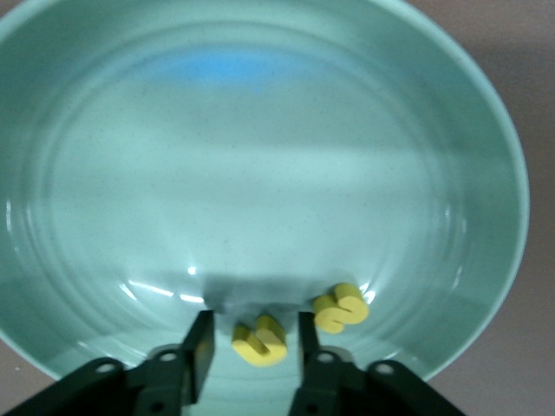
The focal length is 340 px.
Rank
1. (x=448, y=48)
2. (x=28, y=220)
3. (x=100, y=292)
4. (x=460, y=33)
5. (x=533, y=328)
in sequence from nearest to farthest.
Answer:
(x=448, y=48), (x=460, y=33), (x=28, y=220), (x=100, y=292), (x=533, y=328)

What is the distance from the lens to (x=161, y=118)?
0.366ft

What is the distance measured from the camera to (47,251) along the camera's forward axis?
134mm

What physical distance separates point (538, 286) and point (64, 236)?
8.26 inches

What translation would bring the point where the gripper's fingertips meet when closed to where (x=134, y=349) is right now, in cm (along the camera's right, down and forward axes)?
(-6.1, 1.0, 0.1)

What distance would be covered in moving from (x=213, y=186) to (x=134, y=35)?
0.054m

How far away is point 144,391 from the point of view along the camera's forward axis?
94 mm

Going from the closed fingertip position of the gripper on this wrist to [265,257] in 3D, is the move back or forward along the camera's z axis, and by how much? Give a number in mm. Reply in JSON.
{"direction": "back", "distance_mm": 22}

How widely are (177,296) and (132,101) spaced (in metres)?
0.087

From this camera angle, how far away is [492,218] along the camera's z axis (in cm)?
11.3

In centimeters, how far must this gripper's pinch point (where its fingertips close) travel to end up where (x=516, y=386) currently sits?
15.8

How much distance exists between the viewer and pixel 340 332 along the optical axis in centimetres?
16.0

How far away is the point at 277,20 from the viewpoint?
91 millimetres

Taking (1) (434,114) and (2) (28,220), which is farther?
(2) (28,220)

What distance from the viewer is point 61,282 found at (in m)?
0.142

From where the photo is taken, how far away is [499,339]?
174 mm

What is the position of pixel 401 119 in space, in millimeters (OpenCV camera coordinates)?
(40, -29, 109)

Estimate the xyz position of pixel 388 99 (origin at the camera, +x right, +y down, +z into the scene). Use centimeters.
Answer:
(3.4, -3.5, 10.6)

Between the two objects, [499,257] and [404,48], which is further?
[499,257]

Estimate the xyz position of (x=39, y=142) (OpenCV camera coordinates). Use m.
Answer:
(-0.080, -0.022, 0.111)

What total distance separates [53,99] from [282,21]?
7.3 centimetres

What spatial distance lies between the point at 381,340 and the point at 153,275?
108mm

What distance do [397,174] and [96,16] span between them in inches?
4.05

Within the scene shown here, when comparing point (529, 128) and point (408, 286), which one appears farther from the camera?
point (408, 286)

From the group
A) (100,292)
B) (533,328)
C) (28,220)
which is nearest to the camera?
(28,220)

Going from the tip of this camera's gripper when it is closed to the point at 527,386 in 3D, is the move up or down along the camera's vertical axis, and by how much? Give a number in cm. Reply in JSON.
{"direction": "down", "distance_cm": 4.4}

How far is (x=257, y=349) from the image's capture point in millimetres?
156
